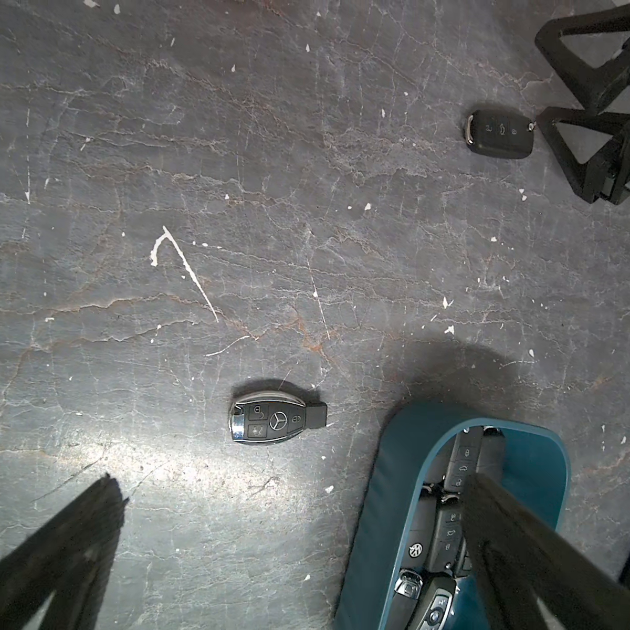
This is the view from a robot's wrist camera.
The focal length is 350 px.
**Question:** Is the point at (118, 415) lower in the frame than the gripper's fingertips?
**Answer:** no

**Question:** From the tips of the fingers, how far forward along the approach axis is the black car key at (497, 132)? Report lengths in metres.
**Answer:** 0.264

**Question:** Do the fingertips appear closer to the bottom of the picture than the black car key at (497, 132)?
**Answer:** yes

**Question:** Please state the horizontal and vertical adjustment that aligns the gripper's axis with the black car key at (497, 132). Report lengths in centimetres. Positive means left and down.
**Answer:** -17.4, -7.3

